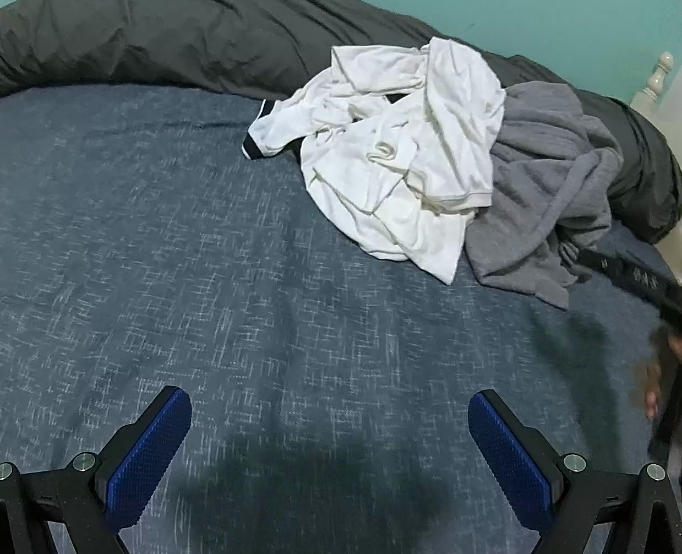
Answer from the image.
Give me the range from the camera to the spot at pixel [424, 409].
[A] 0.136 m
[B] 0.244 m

B

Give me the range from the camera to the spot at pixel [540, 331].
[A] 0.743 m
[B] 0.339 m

B

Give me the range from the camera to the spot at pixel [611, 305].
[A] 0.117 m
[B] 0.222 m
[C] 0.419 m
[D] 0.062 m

C

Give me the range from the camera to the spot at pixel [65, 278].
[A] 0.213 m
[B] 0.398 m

A

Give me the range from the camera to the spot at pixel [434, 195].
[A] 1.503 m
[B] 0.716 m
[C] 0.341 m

C

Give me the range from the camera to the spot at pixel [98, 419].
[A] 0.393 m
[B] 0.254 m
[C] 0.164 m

C

